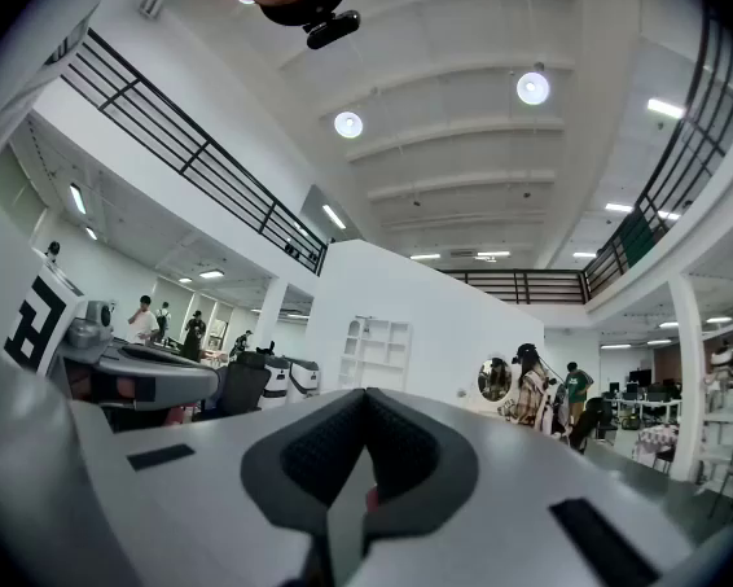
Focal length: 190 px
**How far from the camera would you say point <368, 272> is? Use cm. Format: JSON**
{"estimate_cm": 352.4}

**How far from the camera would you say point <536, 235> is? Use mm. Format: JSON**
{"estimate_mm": 5357}

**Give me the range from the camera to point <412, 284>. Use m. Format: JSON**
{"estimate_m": 3.106}

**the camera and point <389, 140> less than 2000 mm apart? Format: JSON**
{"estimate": false}

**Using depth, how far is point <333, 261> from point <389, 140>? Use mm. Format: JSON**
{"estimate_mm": 3467}

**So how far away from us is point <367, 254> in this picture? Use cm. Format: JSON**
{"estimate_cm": 370.5}

